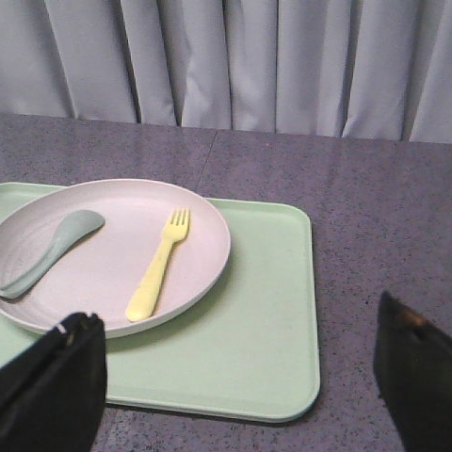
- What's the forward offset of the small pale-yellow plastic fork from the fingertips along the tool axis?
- 23.8 centimetres.
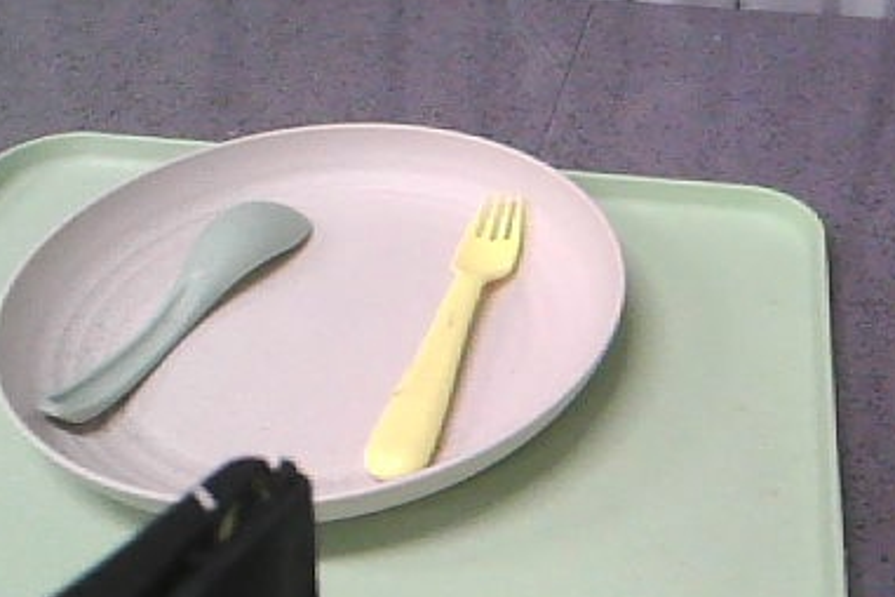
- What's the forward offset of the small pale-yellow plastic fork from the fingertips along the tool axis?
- 24.0 centimetres.
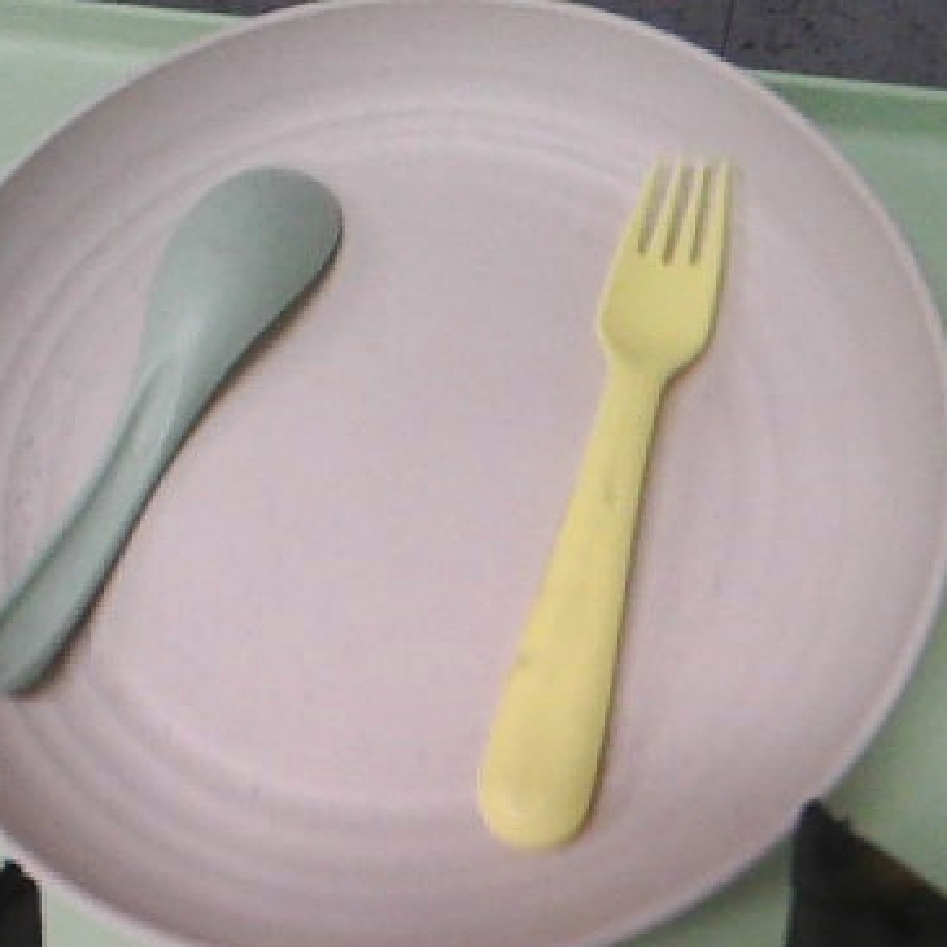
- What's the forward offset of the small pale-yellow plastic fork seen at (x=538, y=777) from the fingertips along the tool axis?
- 12.1 centimetres.
